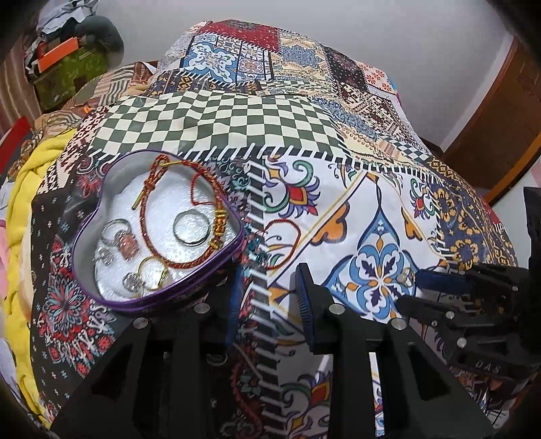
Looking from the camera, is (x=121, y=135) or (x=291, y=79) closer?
(x=121, y=135)

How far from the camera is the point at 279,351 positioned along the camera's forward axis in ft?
0.332

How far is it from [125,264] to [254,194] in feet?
0.324

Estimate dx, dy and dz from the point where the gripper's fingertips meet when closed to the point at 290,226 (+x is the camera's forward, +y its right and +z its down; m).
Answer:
(0.017, 0.014, -0.029)

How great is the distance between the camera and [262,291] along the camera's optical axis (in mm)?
121

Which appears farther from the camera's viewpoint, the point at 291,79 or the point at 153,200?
the point at 291,79

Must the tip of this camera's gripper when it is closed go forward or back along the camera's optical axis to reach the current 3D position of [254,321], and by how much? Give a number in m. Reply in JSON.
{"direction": "back", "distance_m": 0.020}

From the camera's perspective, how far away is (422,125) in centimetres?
143.6

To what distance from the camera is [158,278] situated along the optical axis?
0.305 ft

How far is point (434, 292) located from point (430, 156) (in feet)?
0.813

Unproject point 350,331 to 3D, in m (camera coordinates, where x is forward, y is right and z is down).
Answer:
(0.063, 0.029, 0.041)

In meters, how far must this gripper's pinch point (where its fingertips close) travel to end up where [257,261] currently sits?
0.011

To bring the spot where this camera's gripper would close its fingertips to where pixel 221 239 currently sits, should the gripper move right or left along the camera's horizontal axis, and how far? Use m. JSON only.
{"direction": "left", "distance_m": 0.026}

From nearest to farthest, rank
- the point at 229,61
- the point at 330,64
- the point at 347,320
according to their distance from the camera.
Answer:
the point at 347,320 → the point at 229,61 → the point at 330,64

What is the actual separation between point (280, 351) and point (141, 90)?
543mm

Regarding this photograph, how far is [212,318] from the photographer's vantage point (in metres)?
0.074

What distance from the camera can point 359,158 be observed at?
7.04 inches

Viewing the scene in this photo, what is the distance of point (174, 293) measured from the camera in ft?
0.298

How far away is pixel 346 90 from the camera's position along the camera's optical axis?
0.469 metres

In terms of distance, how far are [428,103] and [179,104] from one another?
1.998 metres

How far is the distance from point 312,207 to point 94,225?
0.148m

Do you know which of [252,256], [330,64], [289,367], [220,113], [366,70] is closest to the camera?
[289,367]

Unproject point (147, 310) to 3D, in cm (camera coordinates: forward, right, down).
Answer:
(9.1, -6.7, 5.1)

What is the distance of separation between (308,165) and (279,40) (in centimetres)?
59.5

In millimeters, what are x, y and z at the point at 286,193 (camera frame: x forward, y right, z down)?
(150, 11, -17)

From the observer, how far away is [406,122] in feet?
1.630
